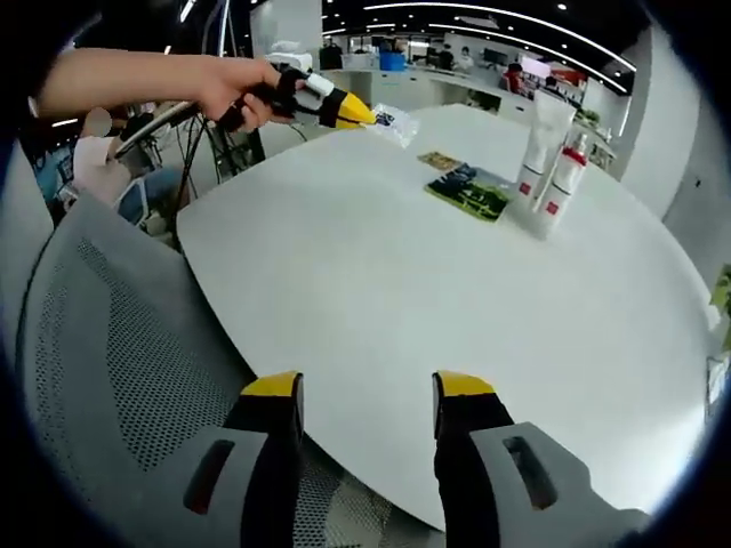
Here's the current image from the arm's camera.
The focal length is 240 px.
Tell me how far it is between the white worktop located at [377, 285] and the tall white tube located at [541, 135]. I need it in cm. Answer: 28.5
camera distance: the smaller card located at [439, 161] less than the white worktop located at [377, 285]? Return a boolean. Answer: False
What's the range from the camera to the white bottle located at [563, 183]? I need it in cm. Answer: 21.3
